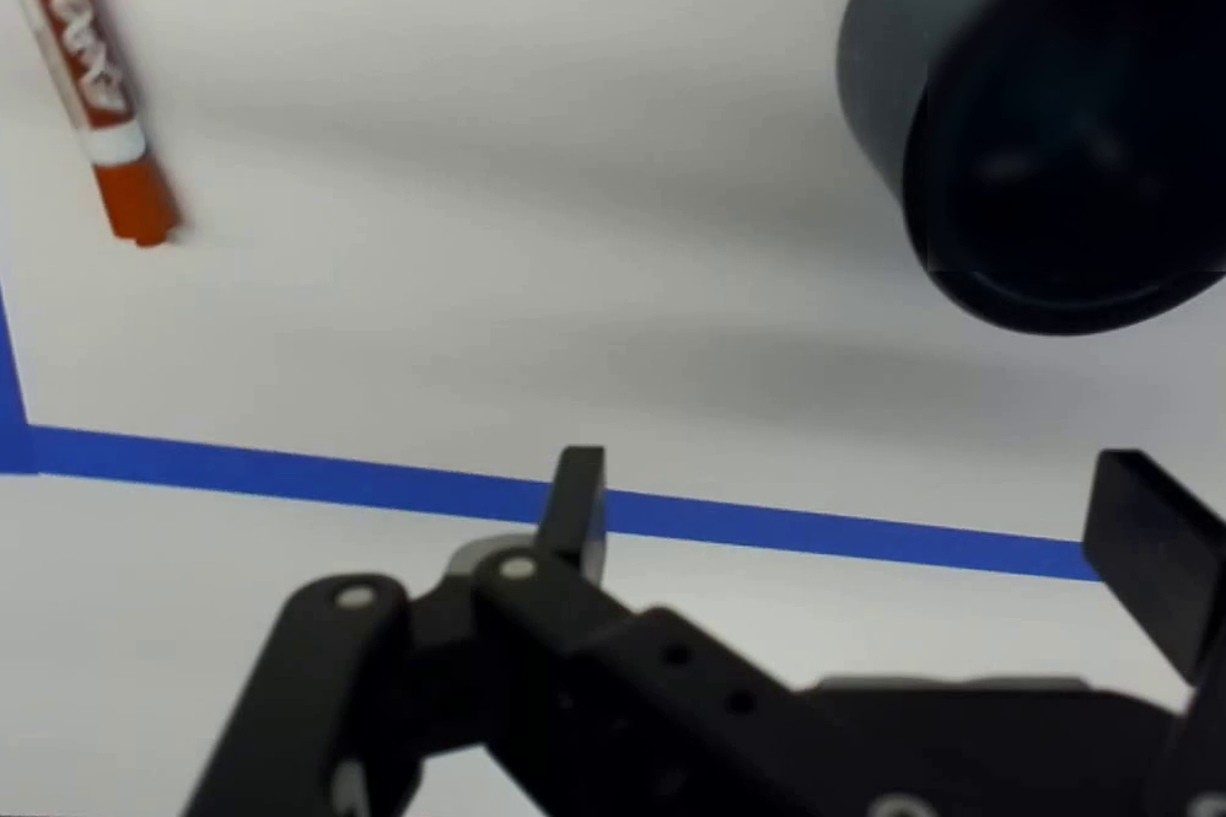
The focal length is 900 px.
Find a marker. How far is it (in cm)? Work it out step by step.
Position in the image: (84, 55)
Edges: (59, 95), (123, 71)
Apparent size = √((123 - 59)² + (95 - 71)²) = 68 px
True size ≈ 2.0 cm
Depth = focal length × true size / apparent size = 900 × 2.0 / 68 = 26.5 cm
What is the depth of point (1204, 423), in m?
0.372
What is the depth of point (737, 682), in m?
0.087
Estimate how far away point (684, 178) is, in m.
0.295
